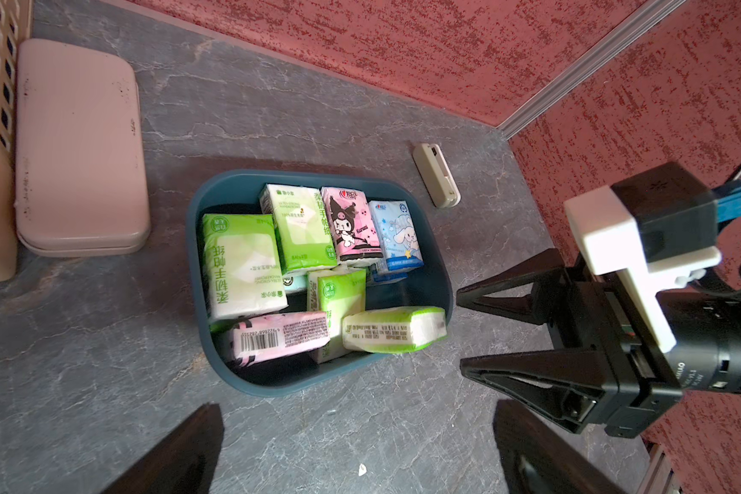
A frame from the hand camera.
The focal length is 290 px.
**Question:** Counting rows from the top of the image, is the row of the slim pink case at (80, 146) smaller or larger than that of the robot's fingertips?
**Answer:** The row number is smaller for the slim pink case at (80, 146).

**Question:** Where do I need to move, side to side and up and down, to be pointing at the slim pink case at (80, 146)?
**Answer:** The horizontal and vertical correction to target the slim pink case is 203 mm to the left and 59 mm up.

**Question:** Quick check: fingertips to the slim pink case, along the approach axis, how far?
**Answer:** For the fingertips to be even with the slim pink case, the arm must advance 158 mm.

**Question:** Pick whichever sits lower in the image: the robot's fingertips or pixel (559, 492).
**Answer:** Pixel (559, 492) is lower in the image.

